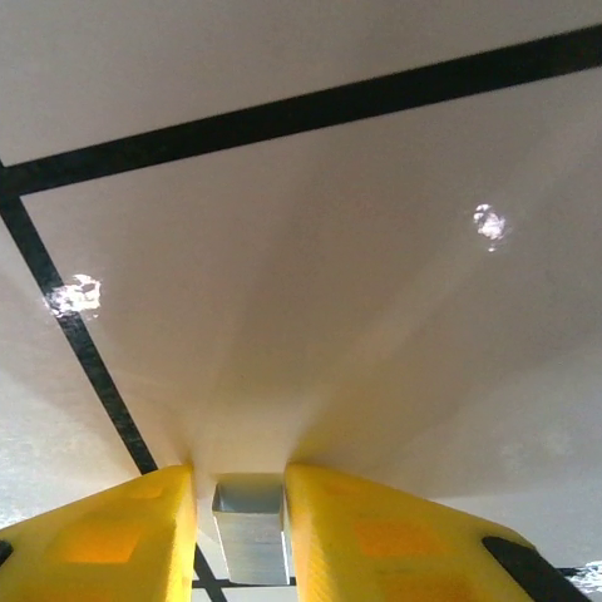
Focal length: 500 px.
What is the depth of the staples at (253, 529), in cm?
9.4
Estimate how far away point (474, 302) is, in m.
0.066
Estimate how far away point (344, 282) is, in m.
0.066
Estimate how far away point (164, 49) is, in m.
0.052
